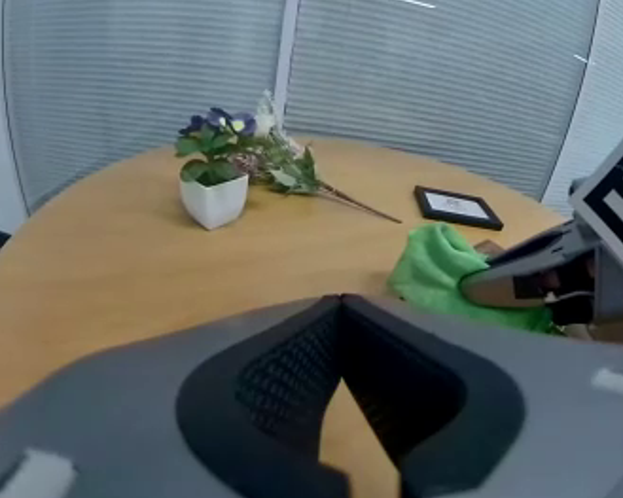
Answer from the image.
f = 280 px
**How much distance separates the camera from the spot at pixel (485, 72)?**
I'd say 670 millimeters.

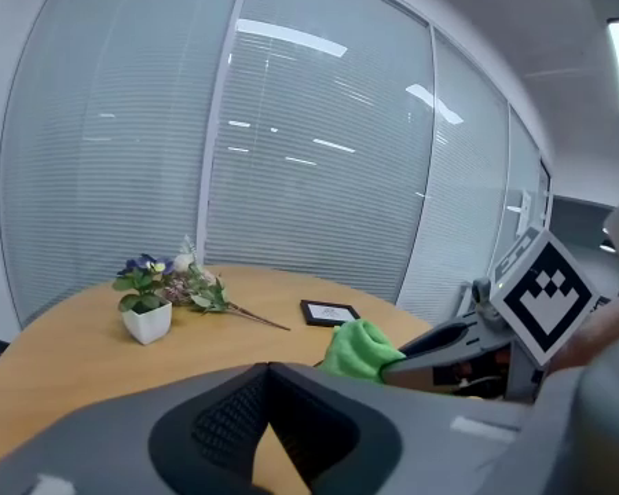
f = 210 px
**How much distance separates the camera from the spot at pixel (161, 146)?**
I'd say 601 millimeters.

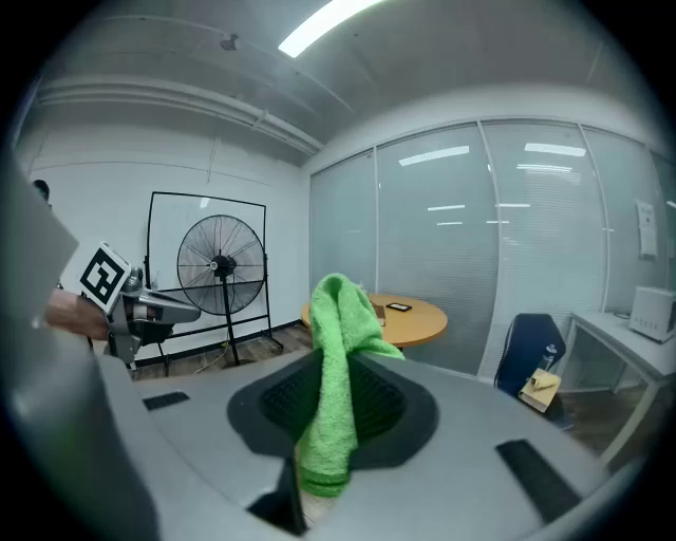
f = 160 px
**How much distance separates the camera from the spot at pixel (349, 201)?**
I'd say 1811 millimeters.

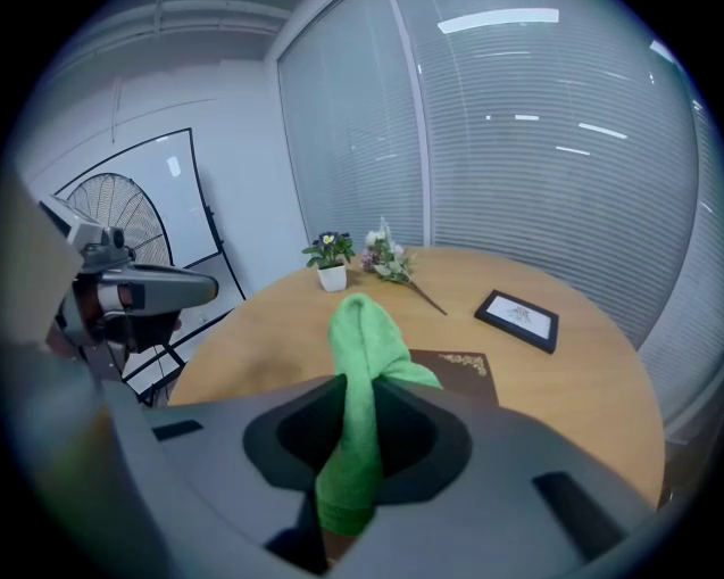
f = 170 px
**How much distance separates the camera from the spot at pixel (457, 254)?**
I'd say 569 millimeters.

